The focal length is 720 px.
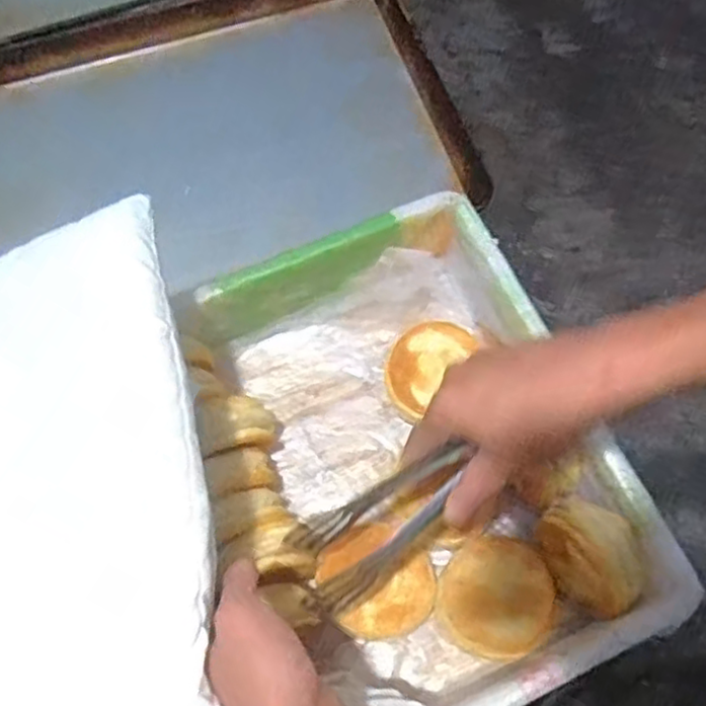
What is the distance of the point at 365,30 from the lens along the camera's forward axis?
0.911m

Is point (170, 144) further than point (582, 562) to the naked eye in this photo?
Yes

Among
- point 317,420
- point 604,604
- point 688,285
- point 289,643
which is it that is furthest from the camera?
point 688,285

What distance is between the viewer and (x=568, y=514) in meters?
0.583

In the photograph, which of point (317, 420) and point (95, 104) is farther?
point (95, 104)

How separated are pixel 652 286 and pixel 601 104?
0.521 m

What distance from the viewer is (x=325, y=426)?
71.0cm

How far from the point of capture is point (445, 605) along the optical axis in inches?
24.23

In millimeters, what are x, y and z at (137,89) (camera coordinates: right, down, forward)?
(-269, -328, 898)

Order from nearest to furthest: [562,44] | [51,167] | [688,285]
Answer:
[51,167] < [688,285] < [562,44]

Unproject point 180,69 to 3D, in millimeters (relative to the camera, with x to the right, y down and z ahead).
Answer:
(-216, -356, 904)

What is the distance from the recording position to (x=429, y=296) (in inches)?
28.73

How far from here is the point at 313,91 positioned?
35.51 inches

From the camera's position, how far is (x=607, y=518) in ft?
1.894

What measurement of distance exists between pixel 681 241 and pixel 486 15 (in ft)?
2.612

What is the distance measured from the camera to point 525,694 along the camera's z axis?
1.663 ft

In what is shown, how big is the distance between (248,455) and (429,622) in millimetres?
219

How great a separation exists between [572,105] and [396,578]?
1.584 metres

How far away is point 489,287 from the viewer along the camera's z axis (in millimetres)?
671

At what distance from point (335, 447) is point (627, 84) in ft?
5.272

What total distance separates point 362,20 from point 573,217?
101.3 centimetres

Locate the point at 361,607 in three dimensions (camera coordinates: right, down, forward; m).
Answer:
(0.007, 0.213, 0.603)

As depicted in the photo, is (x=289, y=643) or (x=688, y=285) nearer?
(x=289, y=643)
